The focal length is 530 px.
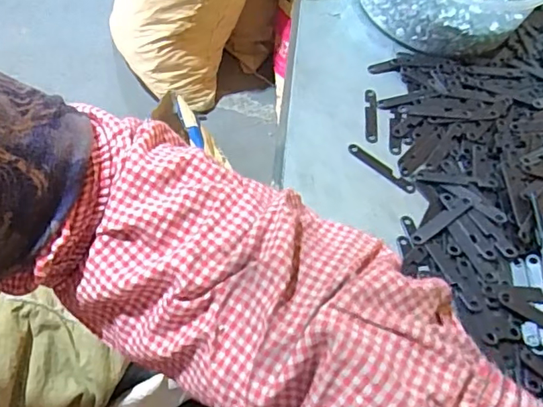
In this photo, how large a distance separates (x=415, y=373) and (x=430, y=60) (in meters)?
0.30

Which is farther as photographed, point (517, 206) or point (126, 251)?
point (517, 206)

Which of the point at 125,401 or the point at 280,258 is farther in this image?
the point at 125,401

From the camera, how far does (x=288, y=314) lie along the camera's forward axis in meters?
0.25

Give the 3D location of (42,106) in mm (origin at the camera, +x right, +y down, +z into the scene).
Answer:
(-115, -48, 246)

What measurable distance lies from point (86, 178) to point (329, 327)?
0.13 metres

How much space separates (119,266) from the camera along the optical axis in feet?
0.87

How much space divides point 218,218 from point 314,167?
0.442 ft

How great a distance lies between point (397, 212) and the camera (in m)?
0.38

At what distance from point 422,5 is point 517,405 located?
12.62 inches

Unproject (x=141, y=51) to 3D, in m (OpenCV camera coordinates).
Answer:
(-0.332, -0.388, 1.275)

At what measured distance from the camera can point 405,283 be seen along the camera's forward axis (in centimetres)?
25.6

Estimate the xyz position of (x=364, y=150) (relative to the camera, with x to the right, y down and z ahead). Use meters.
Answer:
(0.065, -0.041, 0.402)

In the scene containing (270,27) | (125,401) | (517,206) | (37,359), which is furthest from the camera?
(270,27)

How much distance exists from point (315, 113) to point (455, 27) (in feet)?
0.47

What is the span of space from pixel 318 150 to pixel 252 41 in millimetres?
1275

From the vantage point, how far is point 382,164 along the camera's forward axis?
0.40 meters

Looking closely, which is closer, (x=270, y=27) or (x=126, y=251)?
(x=126, y=251)

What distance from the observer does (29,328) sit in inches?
19.05

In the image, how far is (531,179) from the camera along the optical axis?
402 mm

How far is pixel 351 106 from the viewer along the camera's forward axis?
0.42m

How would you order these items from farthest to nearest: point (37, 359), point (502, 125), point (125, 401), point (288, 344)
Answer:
1. point (125, 401)
2. point (37, 359)
3. point (502, 125)
4. point (288, 344)

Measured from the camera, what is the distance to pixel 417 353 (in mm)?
243
